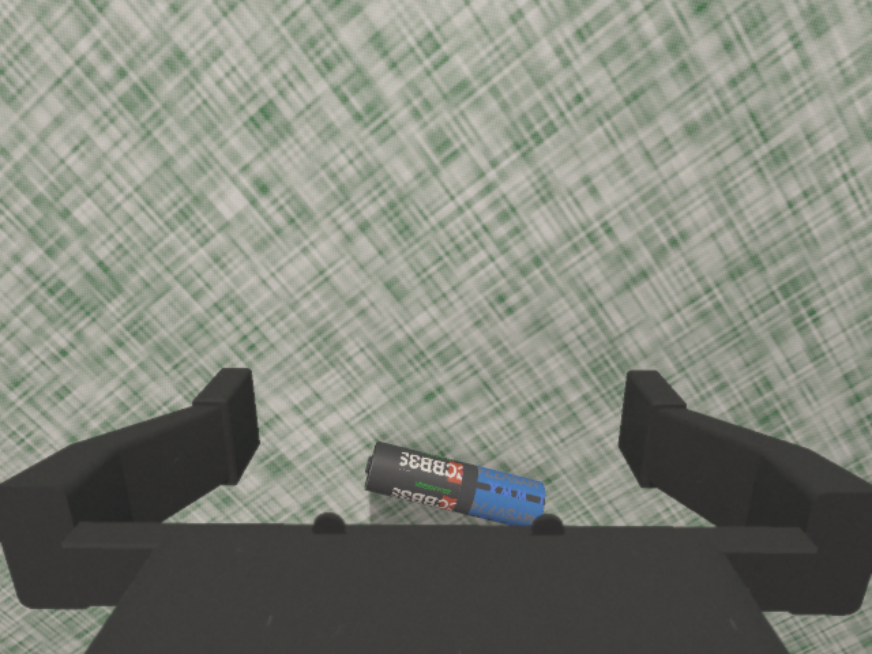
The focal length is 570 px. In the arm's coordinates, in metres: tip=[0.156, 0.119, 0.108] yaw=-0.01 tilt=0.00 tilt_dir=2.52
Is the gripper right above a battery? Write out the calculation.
Battery: at (454, 485)
Spot straight below the gripper: (439, 330)
Error right in the picture: about 0.006 m
Error up in the picture: about -0.053 m
Picture right, in the arm's axes = (cos(yaw), sin(yaw)) = (cos(-0.01), sin(-0.01)) = (1.000, -0.010)
Picture up, in the arm's axes = (-sin(yaw), cos(yaw)) = (0.010, 1.000)
Move = error right * picture right + error up * picture up = 0.006 * (1.000, -0.010) + (-0.053) * (0.010, 1.000) = (0.005, -0.053) m
Target = tip + move = (0.156, 0.119) + (0.005, -0.053) = (0.161, 0.066) m
Distance to move = sqrt(0.005^2 + (-0.053)^2) = 0.053 m
Lined up (within 0.02 m)? 0.053 >= 0.02, so no
